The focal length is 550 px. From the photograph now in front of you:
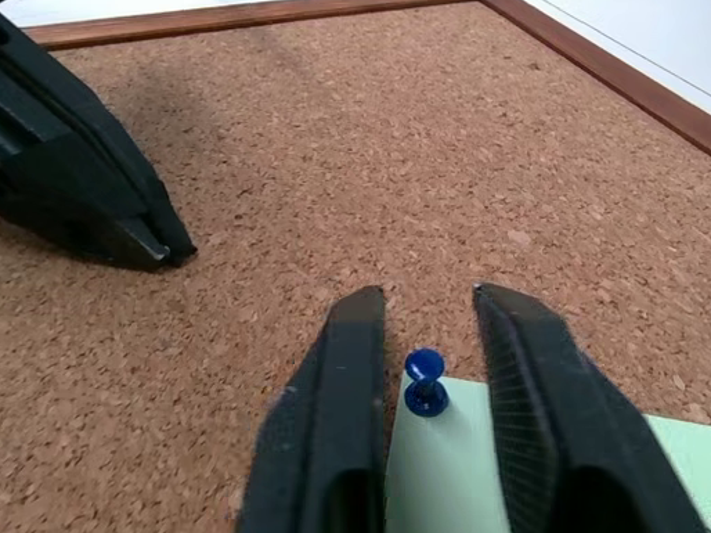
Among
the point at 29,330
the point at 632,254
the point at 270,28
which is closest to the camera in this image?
the point at 29,330

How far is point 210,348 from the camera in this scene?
0.11m

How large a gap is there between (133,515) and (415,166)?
0.355 feet

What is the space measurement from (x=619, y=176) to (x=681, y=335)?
58mm

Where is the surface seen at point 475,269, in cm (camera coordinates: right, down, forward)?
(2.8, 0.1, 12.6)

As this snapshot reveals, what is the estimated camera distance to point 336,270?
0.12m

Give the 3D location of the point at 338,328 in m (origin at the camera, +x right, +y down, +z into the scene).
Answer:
(-0.003, 0.010, 0.087)

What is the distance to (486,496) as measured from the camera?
0.09m

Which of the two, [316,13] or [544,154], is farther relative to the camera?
[316,13]

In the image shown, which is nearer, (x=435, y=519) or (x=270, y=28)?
(x=435, y=519)

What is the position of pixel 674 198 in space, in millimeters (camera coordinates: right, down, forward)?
(90, -19, 149)

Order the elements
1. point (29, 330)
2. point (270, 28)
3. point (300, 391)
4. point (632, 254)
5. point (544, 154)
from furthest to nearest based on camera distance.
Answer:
1. point (270, 28)
2. point (544, 154)
3. point (632, 254)
4. point (29, 330)
5. point (300, 391)

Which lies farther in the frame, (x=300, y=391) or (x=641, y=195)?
(x=641, y=195)

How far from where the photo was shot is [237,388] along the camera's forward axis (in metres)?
0.10

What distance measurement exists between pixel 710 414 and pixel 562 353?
0.180 ft

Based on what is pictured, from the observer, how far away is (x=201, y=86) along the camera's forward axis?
181mm

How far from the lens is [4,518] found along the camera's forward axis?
0.278 ft

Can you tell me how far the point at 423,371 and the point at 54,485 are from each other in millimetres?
62

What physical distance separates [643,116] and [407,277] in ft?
0.39

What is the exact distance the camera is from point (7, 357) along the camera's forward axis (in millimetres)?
105

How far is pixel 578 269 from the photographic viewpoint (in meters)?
0.13

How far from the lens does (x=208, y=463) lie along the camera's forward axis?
0.301ft

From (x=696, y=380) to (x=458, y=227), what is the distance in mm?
61
